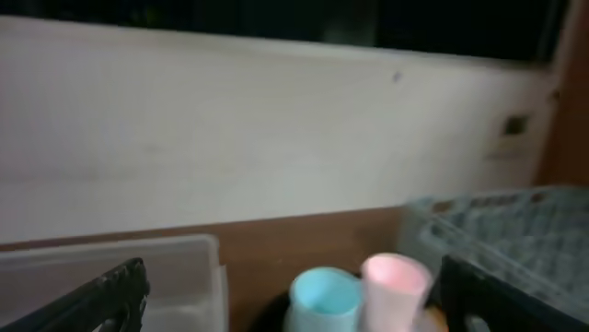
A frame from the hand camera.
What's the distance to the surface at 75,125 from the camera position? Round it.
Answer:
It's 52 cm away.
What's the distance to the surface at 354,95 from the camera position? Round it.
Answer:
It's 68 cm away.
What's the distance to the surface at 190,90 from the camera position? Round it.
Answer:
It's 57 cm away.
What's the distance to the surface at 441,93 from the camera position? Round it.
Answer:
It's 75 cm away.
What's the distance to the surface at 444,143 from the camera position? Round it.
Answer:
It's 80 cm away.
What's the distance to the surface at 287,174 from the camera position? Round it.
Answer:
It's 68 cm away.
